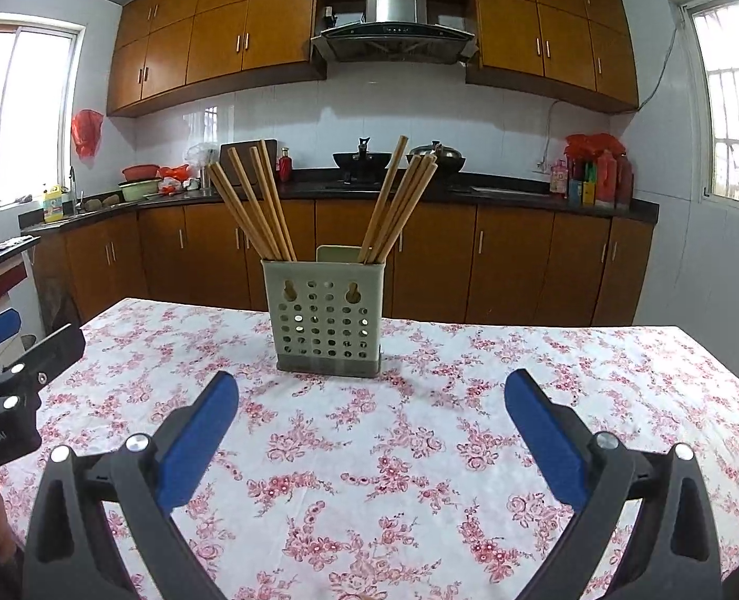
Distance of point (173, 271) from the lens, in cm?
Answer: That's 163.6 cm.
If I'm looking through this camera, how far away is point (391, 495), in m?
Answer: 0.228 m or so.
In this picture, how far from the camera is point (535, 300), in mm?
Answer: Looks like 1543 mm.
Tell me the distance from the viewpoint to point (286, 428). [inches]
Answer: Approximately 11.6 in.
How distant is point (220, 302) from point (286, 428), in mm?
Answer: Straight line: 1590 mm.
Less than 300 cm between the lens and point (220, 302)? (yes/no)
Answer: Yes.
